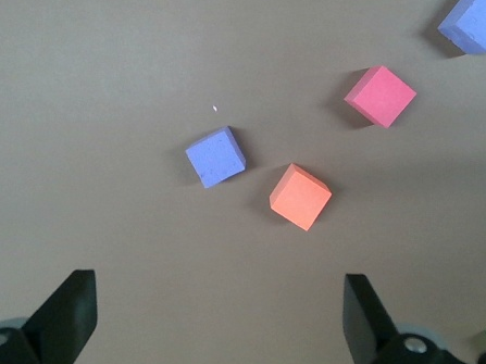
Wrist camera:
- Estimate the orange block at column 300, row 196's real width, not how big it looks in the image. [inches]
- 2.6 in
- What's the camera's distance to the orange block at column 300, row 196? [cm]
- 57.3 cm
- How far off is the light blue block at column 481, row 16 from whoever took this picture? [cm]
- 53.7 cm
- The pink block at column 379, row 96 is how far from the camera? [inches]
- 21.7 in
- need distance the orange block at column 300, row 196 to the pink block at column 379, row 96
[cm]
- 16.9 cm
